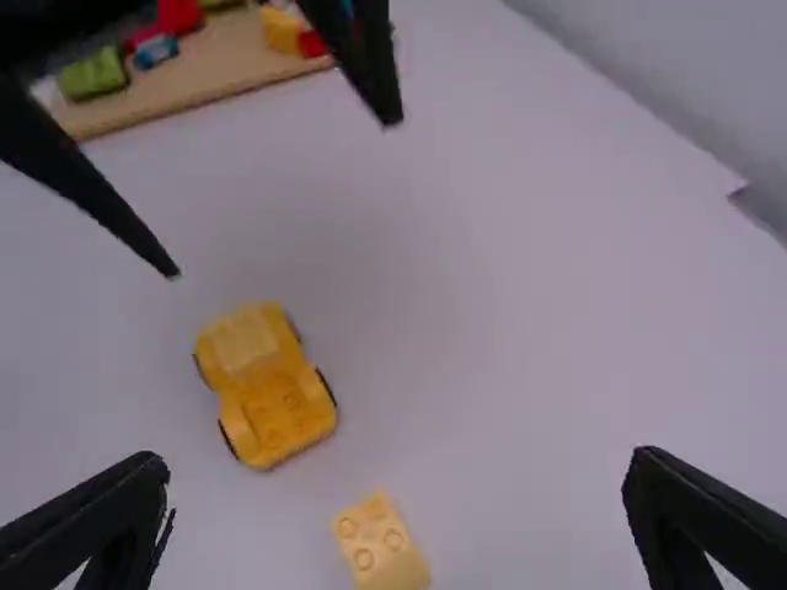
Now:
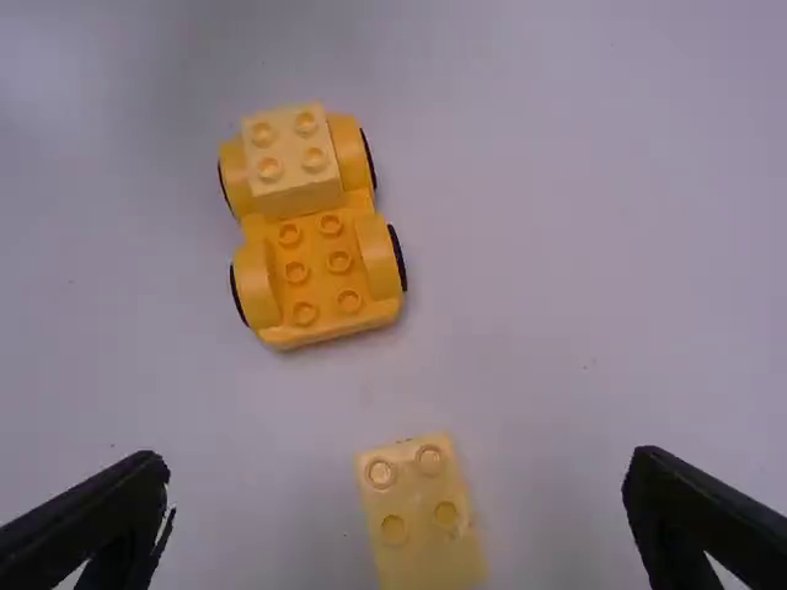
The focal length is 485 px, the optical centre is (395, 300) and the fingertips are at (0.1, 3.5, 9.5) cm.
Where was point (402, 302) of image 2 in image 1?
[337, 417]
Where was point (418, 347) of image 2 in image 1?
[354, 443]
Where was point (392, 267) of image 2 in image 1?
[325, 395]
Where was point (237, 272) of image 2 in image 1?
[225, 422]
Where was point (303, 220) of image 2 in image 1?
[260, 380]
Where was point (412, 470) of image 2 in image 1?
[366, 518]
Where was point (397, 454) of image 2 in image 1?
[355, 511]
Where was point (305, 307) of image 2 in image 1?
[274, 434]
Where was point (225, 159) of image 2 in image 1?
[200, 353]
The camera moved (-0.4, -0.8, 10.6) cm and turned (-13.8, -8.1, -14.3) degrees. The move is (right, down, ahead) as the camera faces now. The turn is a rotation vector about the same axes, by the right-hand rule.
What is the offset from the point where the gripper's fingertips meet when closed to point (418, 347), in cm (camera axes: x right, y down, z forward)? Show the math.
Same point in image 1: (354, 443)
Lens distortion: small
Corrected for the turn = (354, 443) rotated by (13.8, 8.1, 14.3) degrees = (404, 317)
Parallax in y = 317 - 347 = -30 px
Pixels from centre = 317 - 300 = 17 px
Depth = (focal length * move down - pixels from centre * move ahead) / parallax = (485 * (-0.8) - 17 * 10.6) / (-30) = (-388 - 180.2) / (-30) = -568.2 / (-30) = 18.9 cm
Right of the camera = (x - centre x) * depth / focal length = (418 - 395) * 18.9 / 485 = 0.9 cm
Down from the camera = (y - centre y) * depth / focal length = (347 - 300) * 18.9 / 485 = 1.8 cm
From the fingertips = (right, down, depth) - fingertips = (0.9, 1.8, 18.9) - (0.1, 3.5, 9.5) = (0.8, -1.7, 9.4) cm
Between the fingers? no
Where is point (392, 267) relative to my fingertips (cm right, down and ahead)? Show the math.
Same point in image 1: (325, 395)
Lens distortion: small
Corrected for the turn = (325, 395) rotated by (13.8, 8.1, 14.3) degrees = (388, 266)
Parallax in x = 388 - 392 = -4 px, too small to triangulate
Depth ≈ 16.9 cm
Right of the camera = (x - centre x) * depth / focal length = (392 - 395) * 16.9 / 485 = -0.1 cm
Down from the camera = (y - centre y) * depth / focal length = (267 - 300) * 16.9 / 485 = -1.1 cm
From the fingertips = (right, down, depth) - fingertips = (-0.1, -1.1, 16.9) - (0.1, 3.5, 9.5) = (-0.2, -4.6, 7.4) cm
Between the fingers? no
